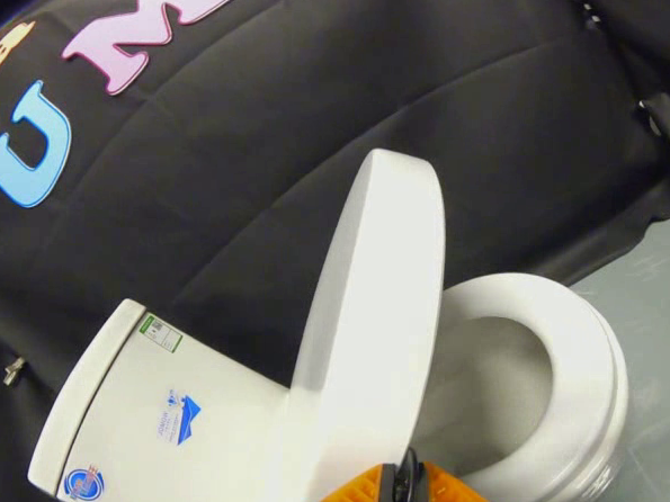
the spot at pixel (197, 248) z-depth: 83.2 cm.
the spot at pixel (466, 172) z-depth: 77.8 cm.
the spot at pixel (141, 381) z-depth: 43.4 cm.
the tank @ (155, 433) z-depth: 37.8 cm.
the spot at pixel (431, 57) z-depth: 65.4 cm.
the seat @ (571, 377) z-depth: 26.2 cm.
